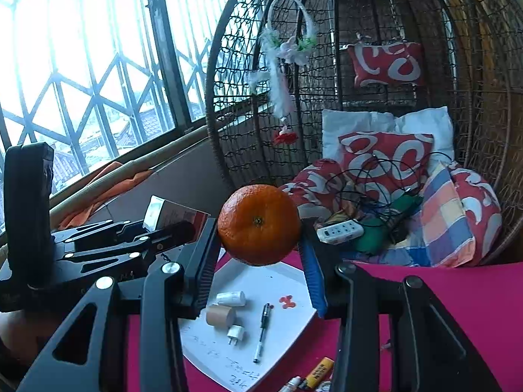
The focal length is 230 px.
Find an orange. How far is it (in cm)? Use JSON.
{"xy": [259, 223], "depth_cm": 9.7}
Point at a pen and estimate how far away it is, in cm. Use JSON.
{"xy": [266, 308], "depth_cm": 42.2}
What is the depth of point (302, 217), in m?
0.60
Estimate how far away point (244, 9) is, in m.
0.57
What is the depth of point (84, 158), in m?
0.61
